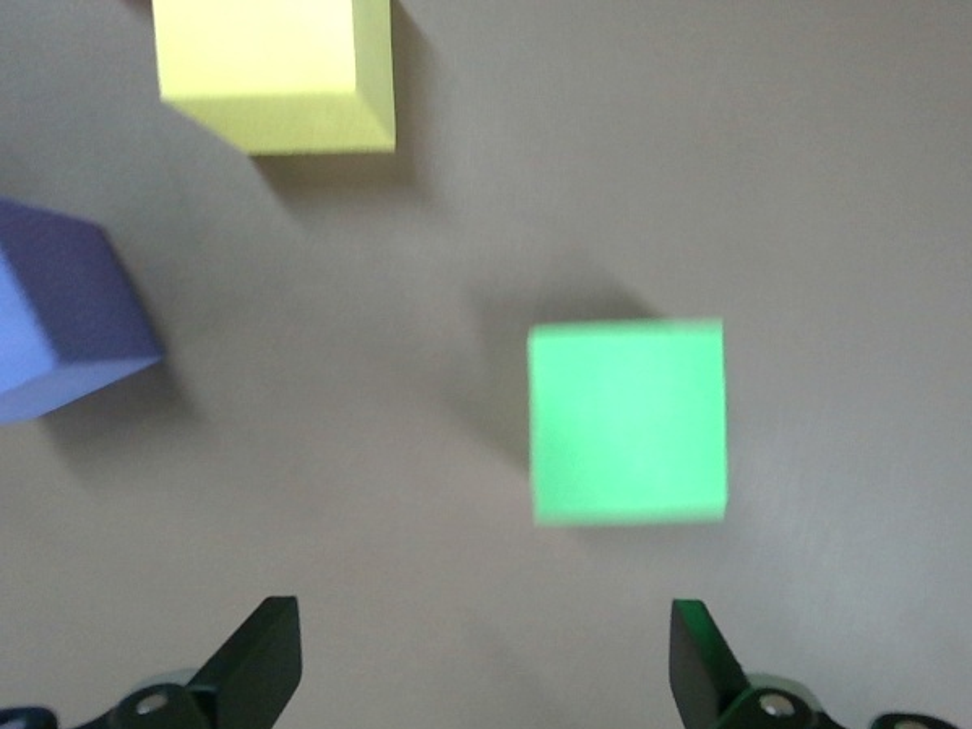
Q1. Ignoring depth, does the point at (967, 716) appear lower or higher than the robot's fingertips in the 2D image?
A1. Lower.

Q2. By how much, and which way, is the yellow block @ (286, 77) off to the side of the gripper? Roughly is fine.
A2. Left 6 centimetres.

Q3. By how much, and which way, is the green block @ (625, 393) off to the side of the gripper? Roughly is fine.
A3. Right 4 centimetres.

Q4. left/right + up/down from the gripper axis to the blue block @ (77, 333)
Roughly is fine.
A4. Left 14 centimetres, up 8 centimetres.

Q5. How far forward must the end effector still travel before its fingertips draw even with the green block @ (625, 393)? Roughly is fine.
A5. About 4 centimetres.

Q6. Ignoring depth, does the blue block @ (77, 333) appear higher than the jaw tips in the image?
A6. Yes.

